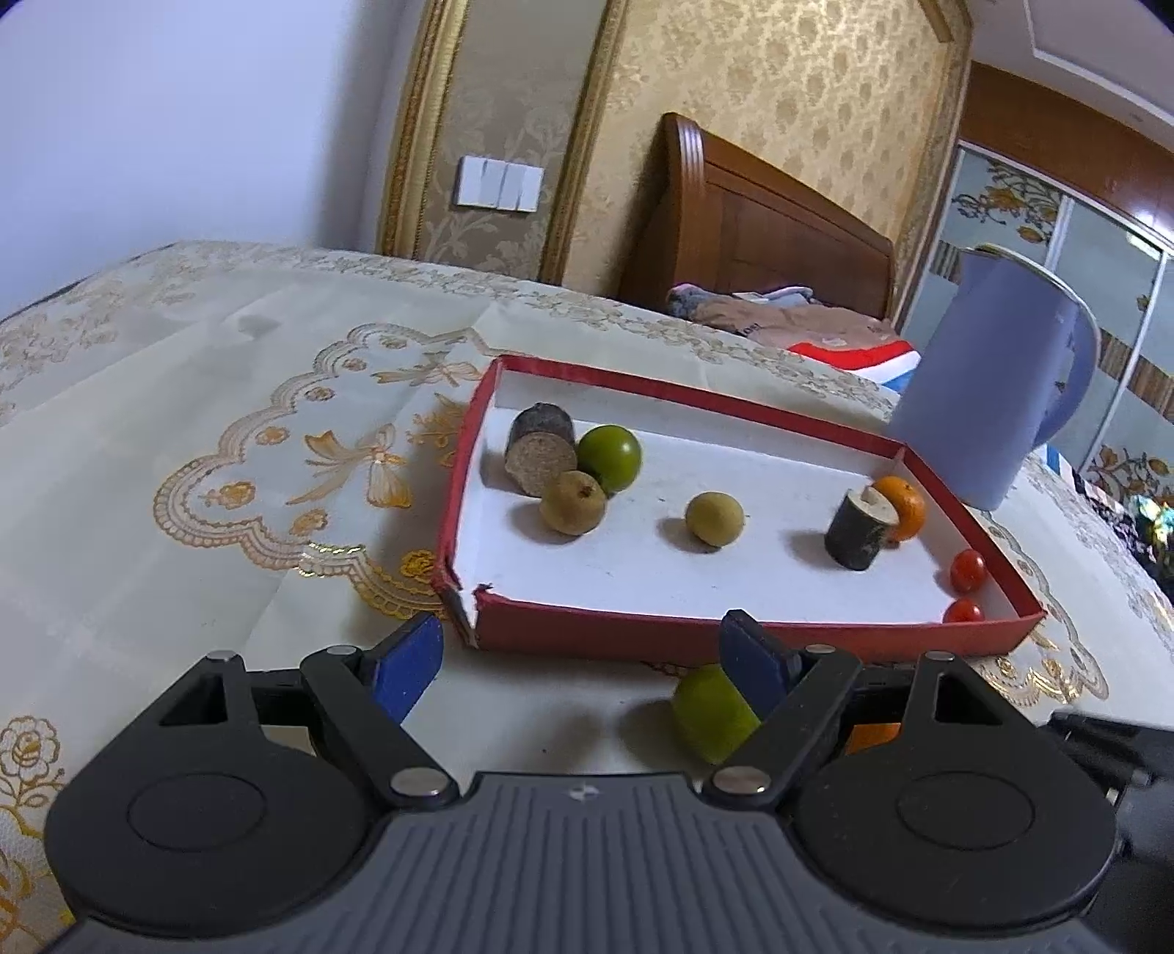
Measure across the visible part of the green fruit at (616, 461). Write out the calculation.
Actual size ≈ 3.3 cm
Endpoints: (587, 434), (635, 478)
Size in the image = √((635 − 587)² + (478 − 434)²) = 65 px
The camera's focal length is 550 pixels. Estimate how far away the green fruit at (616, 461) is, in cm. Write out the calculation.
Depth = focal length × actual size / size in the image = 550 × 3.3 / 65 = 27.9 cm
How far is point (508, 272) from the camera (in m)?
1.006
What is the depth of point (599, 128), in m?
0.917
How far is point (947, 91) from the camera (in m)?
1.871
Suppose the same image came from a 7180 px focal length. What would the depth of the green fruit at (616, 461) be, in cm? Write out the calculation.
Depth = focal length × actual size / size in the image = 7180 × 3.3 / 65 = 364.5 cm
